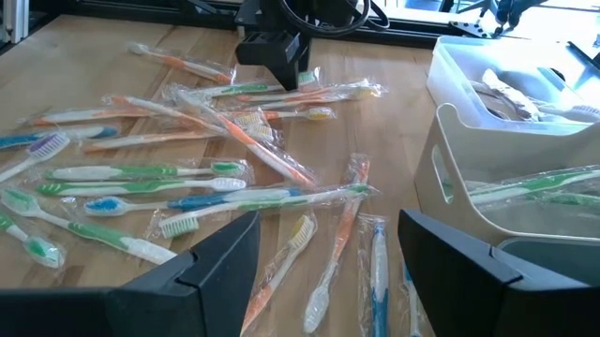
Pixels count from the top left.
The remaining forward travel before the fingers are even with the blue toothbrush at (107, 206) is 13 centimetres.
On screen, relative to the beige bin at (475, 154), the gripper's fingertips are lower.
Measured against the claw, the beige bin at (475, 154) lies right.
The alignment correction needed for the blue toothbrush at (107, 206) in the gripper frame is 18 centimetres left and 6 centimetres down.
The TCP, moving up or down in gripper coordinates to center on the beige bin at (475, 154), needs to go 4 centimetres down.
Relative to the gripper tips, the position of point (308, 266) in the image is lower.
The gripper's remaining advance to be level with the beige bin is 21 centimetres.
